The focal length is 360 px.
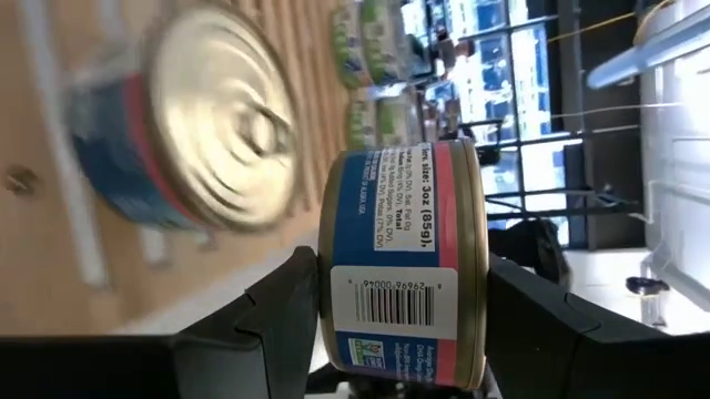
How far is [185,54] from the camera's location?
0.112 m

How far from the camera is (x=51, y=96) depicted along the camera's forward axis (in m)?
0.113

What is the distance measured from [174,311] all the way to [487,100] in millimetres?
4142

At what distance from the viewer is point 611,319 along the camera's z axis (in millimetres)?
62

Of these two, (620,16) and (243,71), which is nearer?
(243,71)

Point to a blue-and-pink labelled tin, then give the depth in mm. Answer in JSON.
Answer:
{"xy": [402, 264], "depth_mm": 87}

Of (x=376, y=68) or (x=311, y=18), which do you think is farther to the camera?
(x=376, y=68)

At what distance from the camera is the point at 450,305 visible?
0.281ft

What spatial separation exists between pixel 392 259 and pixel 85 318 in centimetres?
10.5

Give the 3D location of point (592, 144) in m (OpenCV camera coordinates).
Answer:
(2.529, -0.629, 3.832)

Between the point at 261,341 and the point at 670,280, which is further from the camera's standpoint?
the point at 670,280

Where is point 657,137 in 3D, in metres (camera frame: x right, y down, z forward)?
(2.953, -0.642, 3.503)

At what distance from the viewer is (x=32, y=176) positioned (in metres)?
0.106

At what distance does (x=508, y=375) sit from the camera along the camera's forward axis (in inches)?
3.12

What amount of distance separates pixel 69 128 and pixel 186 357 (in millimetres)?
119

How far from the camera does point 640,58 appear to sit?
3.026 metres

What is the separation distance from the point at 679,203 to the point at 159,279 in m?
4.459

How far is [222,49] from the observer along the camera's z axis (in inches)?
4.93
